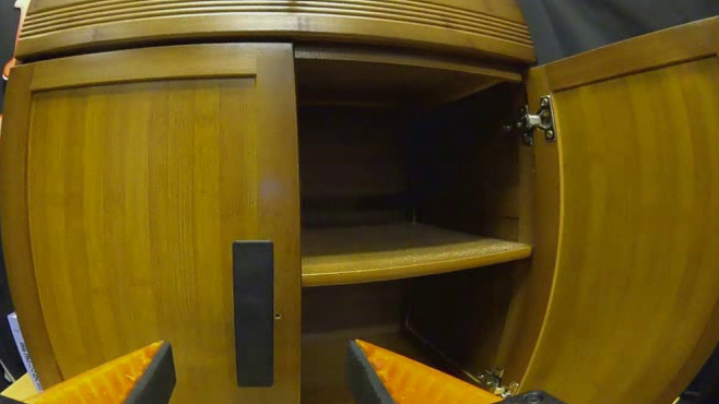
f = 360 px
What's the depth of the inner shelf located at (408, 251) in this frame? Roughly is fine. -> about 40 centimetres
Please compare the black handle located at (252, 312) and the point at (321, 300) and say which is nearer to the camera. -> the black handle located at (252, 312)
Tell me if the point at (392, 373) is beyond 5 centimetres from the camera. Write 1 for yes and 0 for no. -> 1
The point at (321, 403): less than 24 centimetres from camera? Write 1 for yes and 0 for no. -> 0
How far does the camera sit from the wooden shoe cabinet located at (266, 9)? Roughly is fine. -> about 26 centimetres
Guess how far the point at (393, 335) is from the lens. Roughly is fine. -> about 72 centimetres
